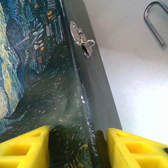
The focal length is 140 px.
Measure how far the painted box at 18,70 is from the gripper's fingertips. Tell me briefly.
Distance is 3.3 inches.
